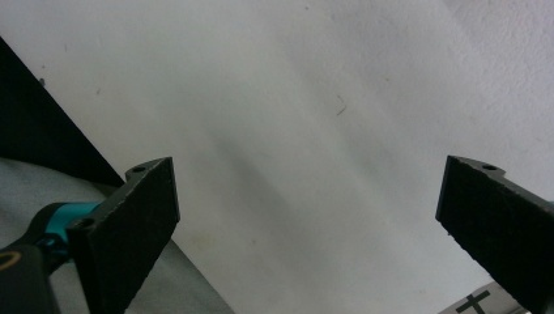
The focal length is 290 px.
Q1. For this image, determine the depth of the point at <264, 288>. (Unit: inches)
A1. roughly 5.3 inches

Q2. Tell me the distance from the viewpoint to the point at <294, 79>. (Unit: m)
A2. roughly 0.121 metres

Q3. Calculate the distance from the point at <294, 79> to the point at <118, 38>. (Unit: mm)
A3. roughly 79 millimetres

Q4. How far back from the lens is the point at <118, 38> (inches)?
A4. roughly 4.9 inches

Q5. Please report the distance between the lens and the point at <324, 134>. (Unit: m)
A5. roughly 0.123 metres

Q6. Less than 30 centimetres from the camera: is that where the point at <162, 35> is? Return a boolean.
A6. true

